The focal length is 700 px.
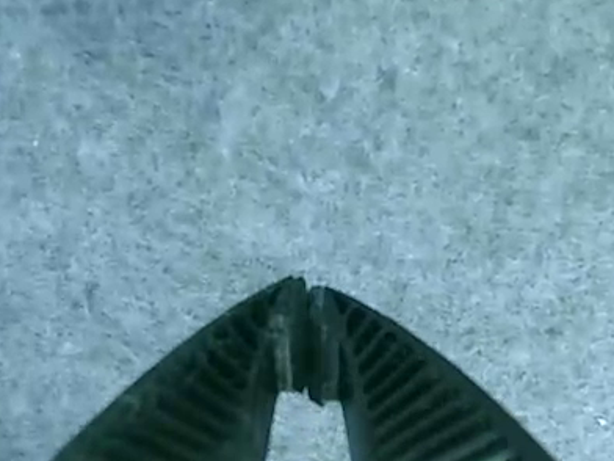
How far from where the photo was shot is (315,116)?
0.545 ft

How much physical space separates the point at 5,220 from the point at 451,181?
109 mm

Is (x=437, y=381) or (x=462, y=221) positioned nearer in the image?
(x=437, y=381)

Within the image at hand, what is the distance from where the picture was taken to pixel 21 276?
18.6 cm

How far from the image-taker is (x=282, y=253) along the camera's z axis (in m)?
0.18

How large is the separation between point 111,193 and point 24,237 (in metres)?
0.03

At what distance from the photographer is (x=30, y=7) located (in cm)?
16.1

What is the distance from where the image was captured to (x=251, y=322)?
117 mm

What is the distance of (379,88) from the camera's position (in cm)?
16.3

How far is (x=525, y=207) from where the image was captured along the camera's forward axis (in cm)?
17.1

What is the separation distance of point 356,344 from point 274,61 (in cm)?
7.6

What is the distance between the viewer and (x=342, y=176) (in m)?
0.17

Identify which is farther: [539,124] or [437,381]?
[539,124]

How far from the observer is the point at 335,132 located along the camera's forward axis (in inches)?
6.57

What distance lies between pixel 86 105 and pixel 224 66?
3.4 centimetres

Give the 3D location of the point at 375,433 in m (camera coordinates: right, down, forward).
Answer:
(0.009, 0.027, 0.095)

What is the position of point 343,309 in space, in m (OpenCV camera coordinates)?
(0.006, 0.014, 0.122)

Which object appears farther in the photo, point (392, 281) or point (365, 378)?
point (392, 281)

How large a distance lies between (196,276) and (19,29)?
71 millimetres

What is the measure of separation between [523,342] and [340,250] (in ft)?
0.18

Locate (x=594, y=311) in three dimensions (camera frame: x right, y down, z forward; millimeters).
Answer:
(75, 21, 181)
